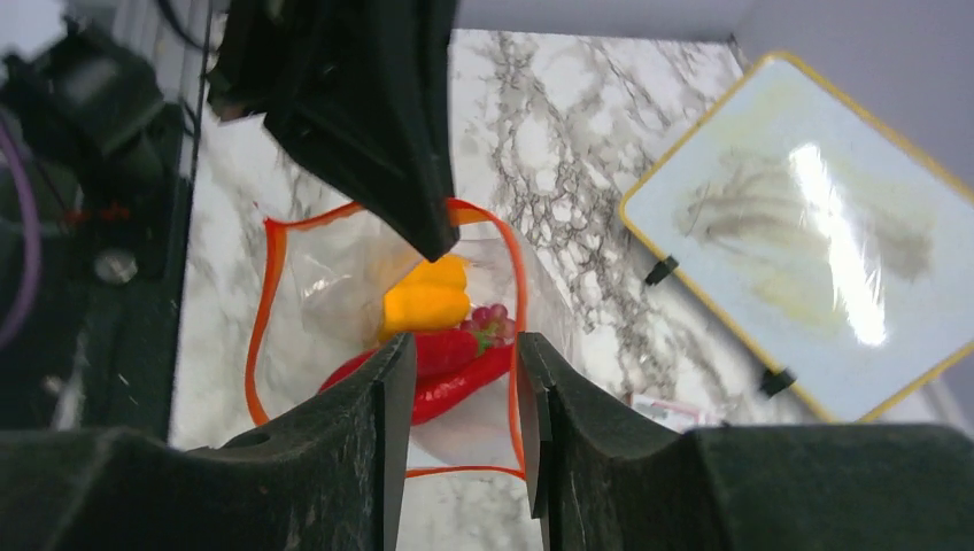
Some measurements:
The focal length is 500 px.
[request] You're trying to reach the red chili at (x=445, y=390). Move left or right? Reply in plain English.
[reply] Hmm, left.
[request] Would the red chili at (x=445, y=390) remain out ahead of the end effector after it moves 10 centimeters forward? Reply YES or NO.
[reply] NO.
